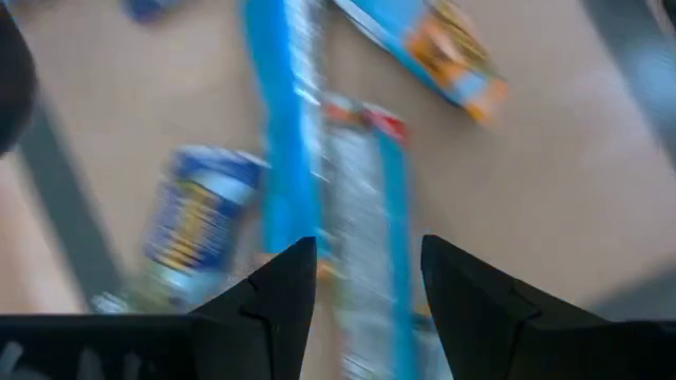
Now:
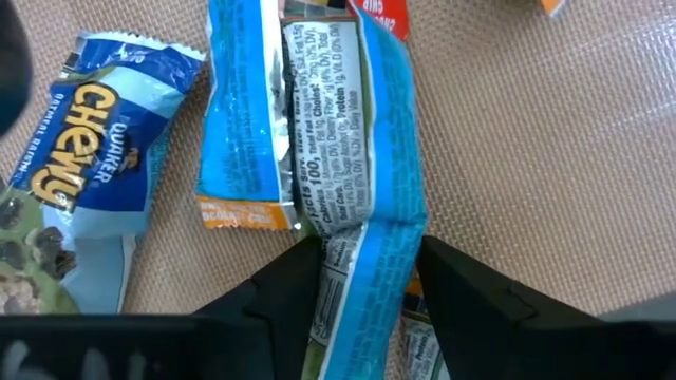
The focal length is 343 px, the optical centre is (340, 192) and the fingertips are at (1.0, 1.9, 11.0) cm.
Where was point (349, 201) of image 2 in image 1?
[374, 245]
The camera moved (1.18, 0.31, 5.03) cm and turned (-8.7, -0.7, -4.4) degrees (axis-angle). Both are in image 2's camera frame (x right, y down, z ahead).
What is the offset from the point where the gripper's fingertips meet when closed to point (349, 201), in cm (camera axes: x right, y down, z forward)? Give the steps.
Match in image 1: (374, 245)
Lens distortion: small
Corrected for the turn = (374, 245) rotated by (8.7, 0.7, 4.4) degrees = (376, 195)
Parallax in x = 376 - 349 = 27 px
Pixels from centre = 376 - 340 = 36 px
Depth = (focal length · move right - pixels from centre · move ahead) / parallax = (343 · 1.18 - 36 · 5.03) / 27 = (404.74 - 181.08) / 27 = 223.66 / 27 = 8.3 cm
Right of the camera = (x - centre x) · depth / focal length = (349 - 340) · 8.3 / 343 = 0.2 cm
Down from the camera = (y - centre y) · depth / focal length = (201 - 192) · 8.3 / 343 = 0.2 cm
From the fingertips = (right, down, depth) - fingertips = (0.2, 0.2, 8.3) - (1.0, 1.9, 11.0) = (-0.8, -1.7, -2.7) cm
Would closing now pinch that exact spot? no
